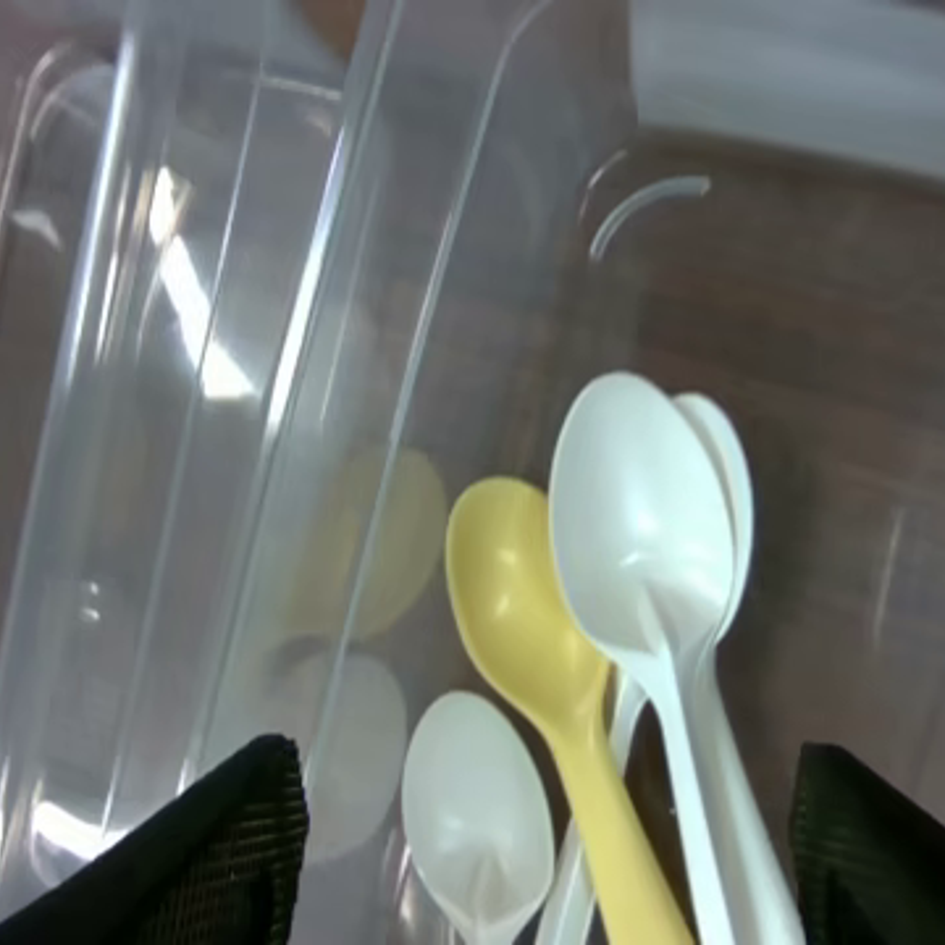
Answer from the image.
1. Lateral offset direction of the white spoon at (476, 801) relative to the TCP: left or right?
Confirmed: left.
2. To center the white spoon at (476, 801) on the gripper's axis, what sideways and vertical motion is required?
It's 0.6 in left and 3.1 in down in the gripper's frame.
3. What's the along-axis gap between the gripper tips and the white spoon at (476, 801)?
2.9 in along the approach axis.
